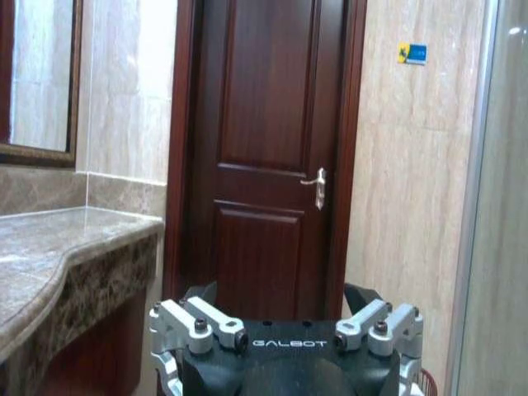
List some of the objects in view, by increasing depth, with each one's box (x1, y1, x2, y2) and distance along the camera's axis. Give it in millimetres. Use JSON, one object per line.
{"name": "blue and yellow sign", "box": [398, 43, 427, 65], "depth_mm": 1186}
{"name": "wood framed mirror", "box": [0, 0, 83, 167], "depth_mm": 1188}
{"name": "dark red wooden door", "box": [182, 0, 345, 319], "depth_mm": 1294}

